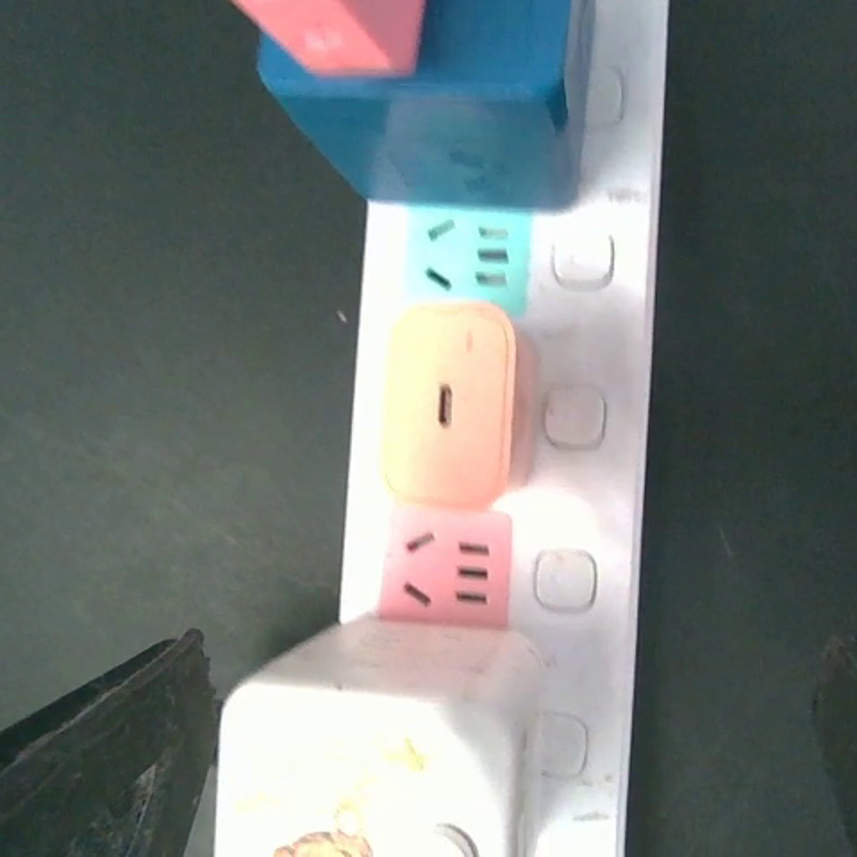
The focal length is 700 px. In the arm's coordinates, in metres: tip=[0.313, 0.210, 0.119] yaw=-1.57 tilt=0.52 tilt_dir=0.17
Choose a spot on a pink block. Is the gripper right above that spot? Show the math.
Pink block: at (336, 36)
Spot straight below the gripper: (543, 579)
Offset right in the picture ≈ -0.028 m
Offset up in the picture ≈ 0.096 m
Picture right, in the arm's axes = (cos(yaw), sin(yaw)) = (cos(-1.57), sin(-1.57)) = (0.001, -1.000)
Picture up, in the arm's axes = (-sin(yaw), cos(yaw)) = (1.000, 0.001)
Move = offset right · picture right + offset up · picture up = -0.028 · (0.001, -1.000) + 0.096 · (1.000, 0.001) = (0.096, 0.028) m
Goal = tip + move = (0.313, 0.210) + (0.096, 0.028) = (0.409, 0.238) m
Distance to move = √(0.096² + 0.028²) = 0.100 m
Lined up (within 0.02 m)? 0.100 ≥ 0.02, so no
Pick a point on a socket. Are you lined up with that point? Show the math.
Socket: at (449, 561)
Spot straight below the gripper: (543, 579)
Offset right in the picture ≈ -0.025 m
Offset up in the picture ≈ 0.005 m
Picture right, in the arm's axes = (cos(yaw), sin(yaw)) = (cos(-1.57), sin(-1.57)) = (0.001, -1.000)
Picture up, in the arm's axes = (-sin(yaw), cos(yaw)) = (1.000, 0.001)
Move = offset right · picture right + offset up · picture up = -0.025 · (0.001, -1.000) + 0.005 · (1.000, 0.001) = (0.005, 0.025) m
Goal = tip + move = (0.313, 0.210) + (0.005, 0.025) = (0.318, 0.235) m
Distance to move = √(0.005² + 0.025²) = 0.025 m
Lined up (within 0.02 m)? 0.025 ≥ 0.02, so no
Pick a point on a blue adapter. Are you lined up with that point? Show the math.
Blue adapter: at (479, 133)
Spot straight below the gripper: (543, 579)
Offset right in the picture ≈ -0.010 m
Offset up in the picture ≈ 0.097 m
Picture right, in the arm's axes = (cos(yaw), sin(yaw)) = (cos(-1.57), sin(-1.57)) = (0.001, -1.000)
Picture up, in the arm's axes = (-sin(yaw), cos(yaw)) = (1.000, 0.001)
Move = offset right · picture right + offset up · picture up = -0.010 · (0.001, -1.000) + 0.097 · (1.000, 0.001) = (0.097, 0.010) m
Goal = tip + move = (0.313, 0.210) + (0.097, 0.010) = (0.410, 0.220) m
Distance to move = √(0.097² + 0.010²) = 0.098 m
Lined up (within 0.02 m)? 0.098 ≥ 0.02, so no
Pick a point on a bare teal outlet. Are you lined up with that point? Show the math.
Bare teal outlet: at (468, 254)
Spot straight below the gripper: (543, 579)
Offset right in the picture ≈ -0.020 m
Offset up in the picture ≈ 0.086 m
Picture right, in the arm's axes = (cos(yaw), sin(yaw)) = (cos(-1.57), sin(-1.57)) = (0.001, -1.000)
Picture up, in the arm's axes = (-sin(yaw), cos(yaw)) = (1.000, 0.001)
Move = offset right · picture right + offset up · picture up = -0.020 · (0.001, -1.000) + 0.086 · (1.000, 0.001) = (0.086, 0.020) m
Goal = tip + move = (0.313, 0.210) + (0.086, 0.020) = (0.399, 0.230) m
Distance to move = √(0.086² + 0.020²) = 0.088 m
Lined up (within 0.02 m)? 0.088 ≥ 0.02, so no
